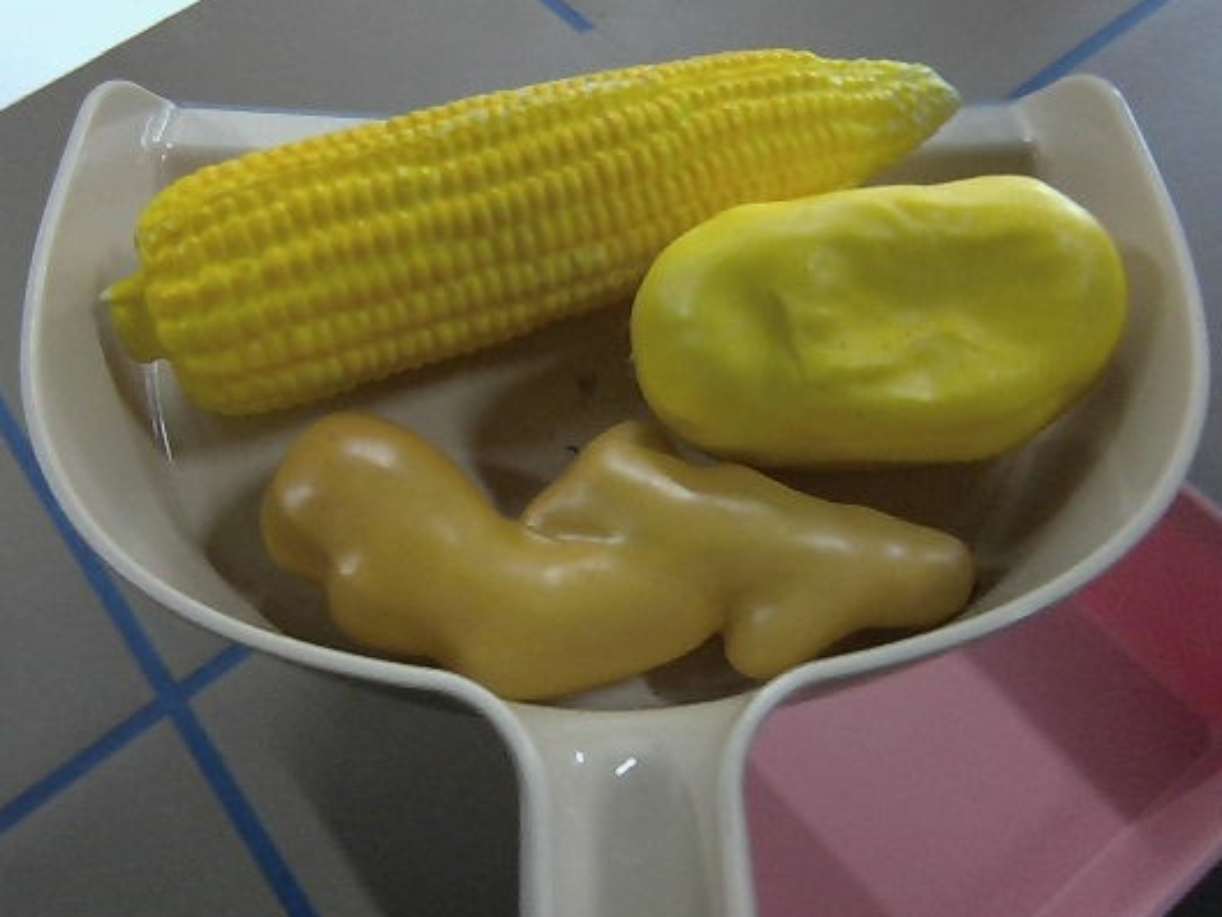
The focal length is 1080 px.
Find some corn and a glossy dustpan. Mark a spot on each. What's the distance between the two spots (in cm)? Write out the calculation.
Corn: at (315, 267), depth: about 19.9 cm
Glossy dustpan: at (635, 876), depth: about 14.1 cm
Gap in the image plane: about 10.6 cm
Depth gap = 19.9 - 14.1 = 5.8 cm
Distance = sqrt(gap in the image plane^2 + depth gap^2) = sqrt(10.6^2 + 5.8^2) = 12.1 cm
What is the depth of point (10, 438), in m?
0.553
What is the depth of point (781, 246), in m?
0.189
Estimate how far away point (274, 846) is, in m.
0.445
